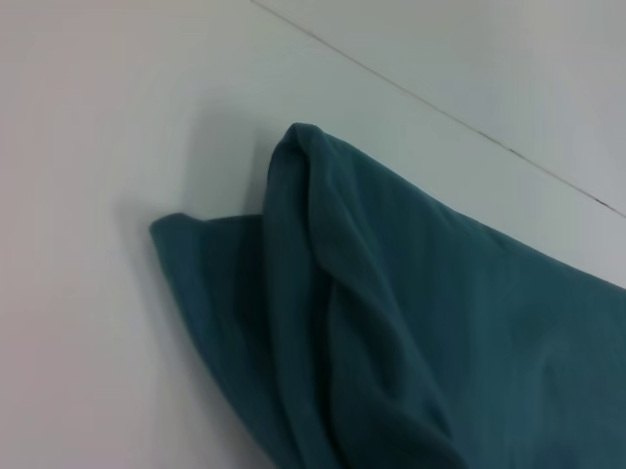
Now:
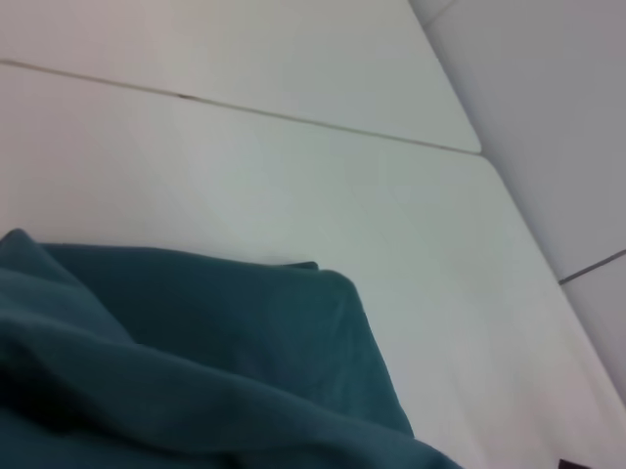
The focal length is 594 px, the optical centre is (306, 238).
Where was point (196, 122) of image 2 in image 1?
[610, 223]
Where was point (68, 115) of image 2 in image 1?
[543, 196]
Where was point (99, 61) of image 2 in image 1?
[556, 161]
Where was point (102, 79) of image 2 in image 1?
[558, 175]
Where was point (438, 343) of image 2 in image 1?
out of view
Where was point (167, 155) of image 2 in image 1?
[595, 243]
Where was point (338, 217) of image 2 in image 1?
out of view
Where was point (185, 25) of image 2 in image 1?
[599, 146]
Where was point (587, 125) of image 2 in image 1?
out of view
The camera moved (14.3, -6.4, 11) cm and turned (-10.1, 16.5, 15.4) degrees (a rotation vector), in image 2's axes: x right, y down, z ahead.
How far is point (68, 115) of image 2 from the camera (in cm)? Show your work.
Match in image 1: (543, 196)
Lens distortion: small
With the camera's turn undone = (543, 196) rotated by (10.1, -16.5, -15.4) degrees = (334, 57)
Shift in x = 334 - 68 = 266 px
Pixels from centre = 334 - 306 = 28 px
Depth = (focal length · move right - pixels from centre · move ahead) / shift = (594 · 14.3 - 28 · 11) / 266 = (8494.2 - 308) / 266 = 8186.2 / 266 = 30.8 cm
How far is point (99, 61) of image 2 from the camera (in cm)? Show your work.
Match in image 1: (556, 161)
Lens distortion: small
With the camera's turn undone = (556, 161) rotated by (10.1, -16.5, -15.4) degrees = (338, 20)
Shift in x = 338 - 99 = 239 px
Pixels from centre = 338 - 306 = 32 px
Depth = (focal length · move right - pixels from centre · move ahead) / shift = (594 · 14.3 - 32 · 11) / 239 = (8494.2 - 352) / 239 = 8142.2 / 239 = 34.1 cm
